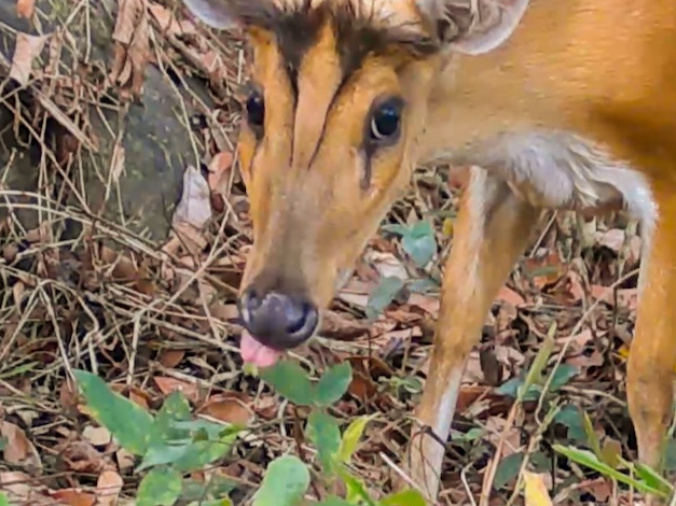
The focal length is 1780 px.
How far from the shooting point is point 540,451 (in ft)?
14.5

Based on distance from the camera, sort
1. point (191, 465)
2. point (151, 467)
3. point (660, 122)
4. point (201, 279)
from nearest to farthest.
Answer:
point (191, 465), point (151, 467), point (660, 122), point (201, 279)

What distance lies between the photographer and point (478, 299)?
4522mm

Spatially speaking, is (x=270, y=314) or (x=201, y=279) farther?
(x=201, y=279)

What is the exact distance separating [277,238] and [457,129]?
0.75 metres

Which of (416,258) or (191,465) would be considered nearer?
(191,465)

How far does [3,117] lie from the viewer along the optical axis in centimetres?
509

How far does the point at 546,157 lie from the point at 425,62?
529 millimetres

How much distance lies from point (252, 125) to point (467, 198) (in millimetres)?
1038

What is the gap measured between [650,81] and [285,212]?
1.16 meters

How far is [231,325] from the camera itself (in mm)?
5184

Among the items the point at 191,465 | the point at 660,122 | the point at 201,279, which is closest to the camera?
the point at 191,465

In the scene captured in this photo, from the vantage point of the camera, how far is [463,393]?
5.01 m

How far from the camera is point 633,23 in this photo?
4292 millimetres

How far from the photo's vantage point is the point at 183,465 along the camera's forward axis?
9.91 feet

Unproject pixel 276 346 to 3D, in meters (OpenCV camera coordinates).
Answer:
(-0.12, 0.18, 3.49)

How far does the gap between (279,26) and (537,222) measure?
1218 mm

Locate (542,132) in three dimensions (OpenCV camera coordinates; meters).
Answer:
(0.49, -0.29, 4.25)

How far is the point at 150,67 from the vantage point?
5736 millimetres

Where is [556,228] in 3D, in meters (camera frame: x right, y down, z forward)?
(0.73, -0.08, 5.96)

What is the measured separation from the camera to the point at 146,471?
422cm

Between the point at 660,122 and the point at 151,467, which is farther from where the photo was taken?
the point at 660,122

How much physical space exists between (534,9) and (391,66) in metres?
0.58
